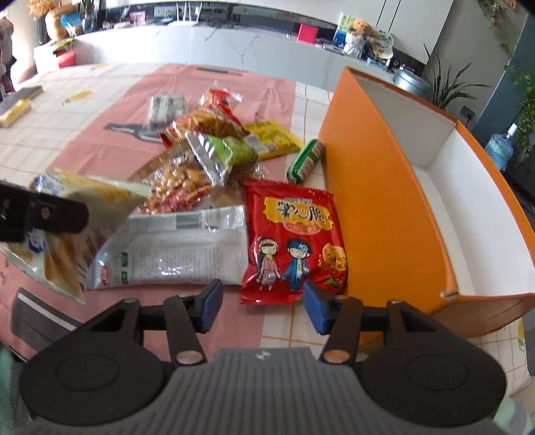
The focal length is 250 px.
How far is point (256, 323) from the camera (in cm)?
17.3
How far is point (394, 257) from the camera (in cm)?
13.2
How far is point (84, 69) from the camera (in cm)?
41.3
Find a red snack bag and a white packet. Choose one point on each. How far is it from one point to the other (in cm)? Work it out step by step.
Red snack bag: pixel (296, 243), depth ≈ 19.4 cm
White packet: pixel (199, 247), depth ≈ 18.0 cm
Gap across the image ≈ 7.2 cm
Depth gap = 19.4 - 18.0 = 1.4 cm
Straight-line distance = sqrt(gap across the image^2 + depth gap^2) = sqrt(7.2^2 + 1.4^2) = 7.3 cm
